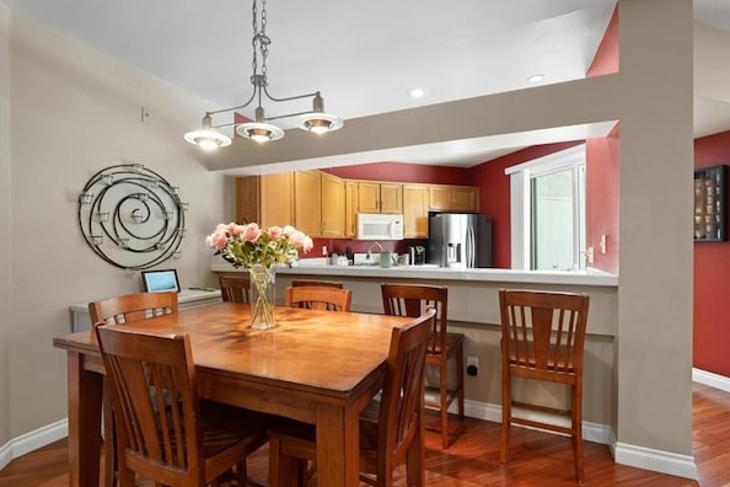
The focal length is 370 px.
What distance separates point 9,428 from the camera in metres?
2.31

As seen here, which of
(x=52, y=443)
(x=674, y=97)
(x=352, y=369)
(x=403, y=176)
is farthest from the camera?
(x=403, y=176)

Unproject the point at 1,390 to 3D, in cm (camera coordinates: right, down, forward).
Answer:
(-220, 89, 227)

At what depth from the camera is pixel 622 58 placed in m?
2.18

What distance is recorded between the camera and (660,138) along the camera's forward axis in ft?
6.89

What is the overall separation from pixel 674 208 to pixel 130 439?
2836 millimetres

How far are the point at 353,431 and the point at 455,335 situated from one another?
162 centimetres

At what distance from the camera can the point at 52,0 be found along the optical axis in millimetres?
2316

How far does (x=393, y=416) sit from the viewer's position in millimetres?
1321

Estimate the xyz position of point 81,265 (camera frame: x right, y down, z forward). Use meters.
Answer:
(-2.07, 0.16, 2.74)

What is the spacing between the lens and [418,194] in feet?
19.3

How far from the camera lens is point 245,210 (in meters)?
3.90

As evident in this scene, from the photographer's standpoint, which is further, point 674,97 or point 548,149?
point 548,149

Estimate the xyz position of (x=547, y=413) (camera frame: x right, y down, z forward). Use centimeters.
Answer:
(125, 117, 254)

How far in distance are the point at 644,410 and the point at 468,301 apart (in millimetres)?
1173

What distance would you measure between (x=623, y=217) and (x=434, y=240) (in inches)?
143

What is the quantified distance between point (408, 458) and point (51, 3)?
331 cm

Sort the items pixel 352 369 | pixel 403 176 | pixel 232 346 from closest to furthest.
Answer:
pixel 352 369 → pixel 232 346 → pixel 403 176

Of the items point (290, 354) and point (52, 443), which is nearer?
point (290, 354)

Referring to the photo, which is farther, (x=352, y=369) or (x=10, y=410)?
(x=10, y=410)

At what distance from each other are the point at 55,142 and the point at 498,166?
5.22m

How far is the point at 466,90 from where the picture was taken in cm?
362

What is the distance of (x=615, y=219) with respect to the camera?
239 cm
